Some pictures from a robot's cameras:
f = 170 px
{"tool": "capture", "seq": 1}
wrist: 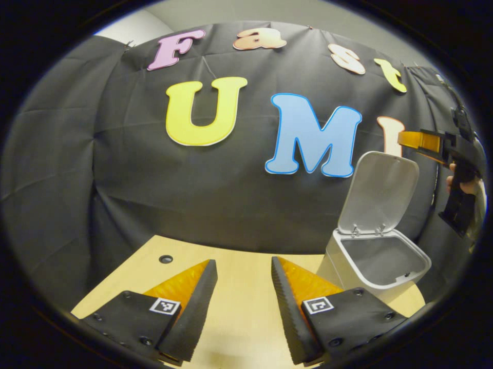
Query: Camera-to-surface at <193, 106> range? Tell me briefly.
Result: Its depth is about 58.3 centimetres.
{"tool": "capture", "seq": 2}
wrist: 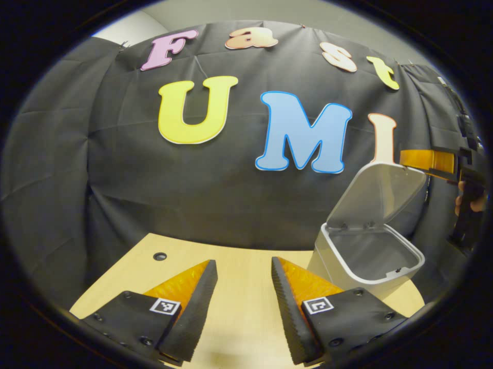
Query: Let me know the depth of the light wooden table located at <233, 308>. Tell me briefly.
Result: About 36.9 centimetres.
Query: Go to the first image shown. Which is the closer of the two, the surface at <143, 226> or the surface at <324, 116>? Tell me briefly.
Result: The surface at <324, 116> sits closer.
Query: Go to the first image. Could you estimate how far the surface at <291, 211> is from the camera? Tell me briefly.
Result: It's about 64.0 centimetres away.
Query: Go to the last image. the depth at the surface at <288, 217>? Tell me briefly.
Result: Depth: 66.2 centimetres.
